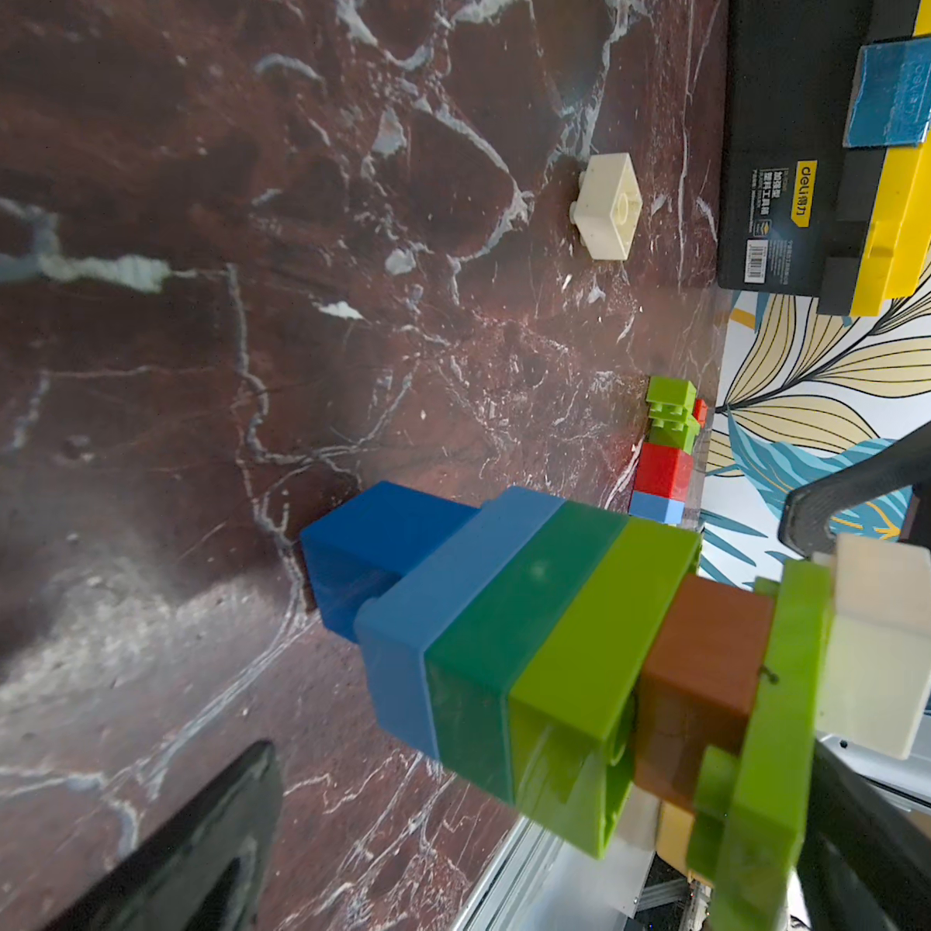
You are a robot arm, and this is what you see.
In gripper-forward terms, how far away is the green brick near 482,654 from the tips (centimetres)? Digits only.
1.2
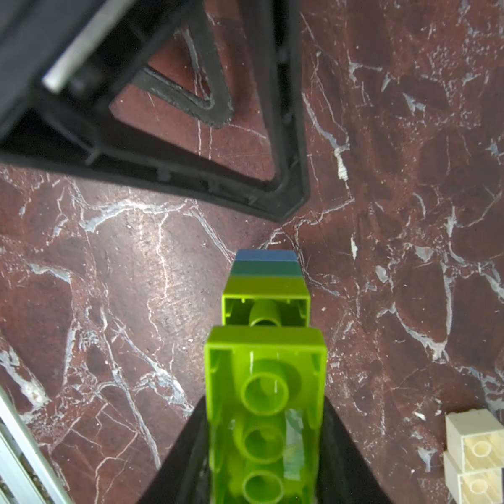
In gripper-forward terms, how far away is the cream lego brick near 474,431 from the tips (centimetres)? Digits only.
6.7
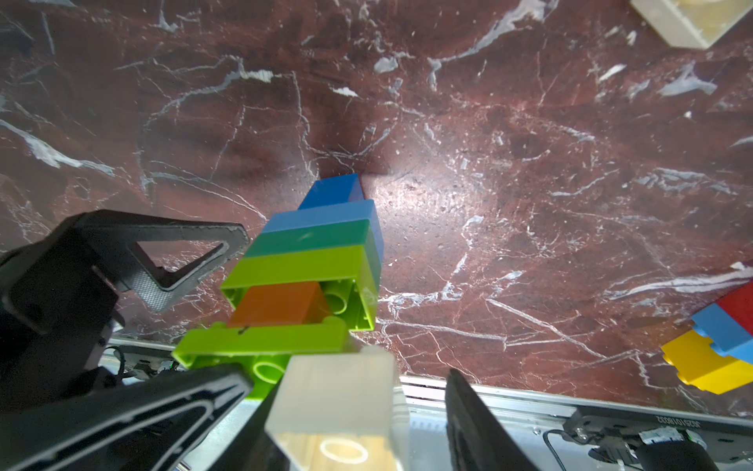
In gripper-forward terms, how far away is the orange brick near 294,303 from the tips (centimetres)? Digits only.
1.7
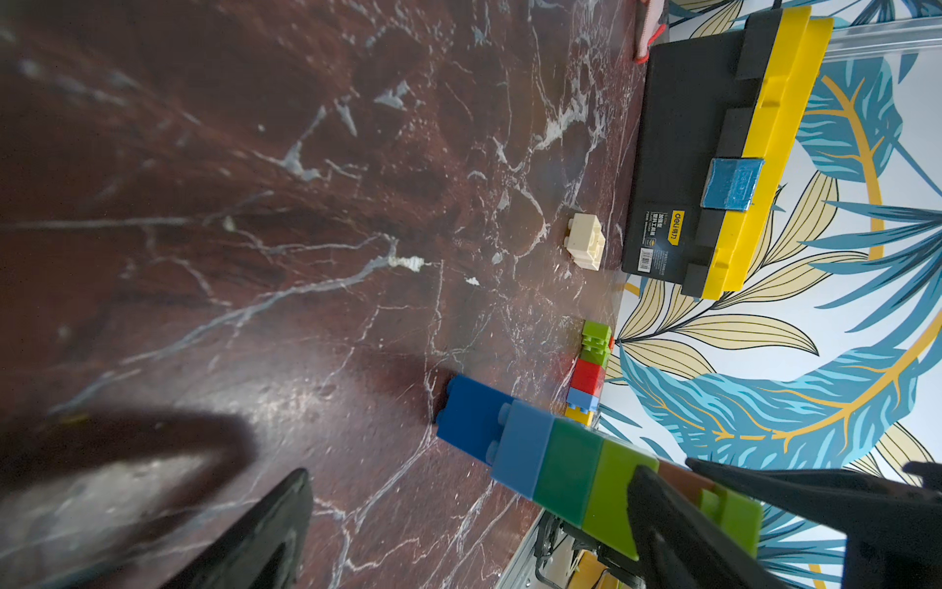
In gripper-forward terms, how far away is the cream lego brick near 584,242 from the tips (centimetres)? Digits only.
21.7
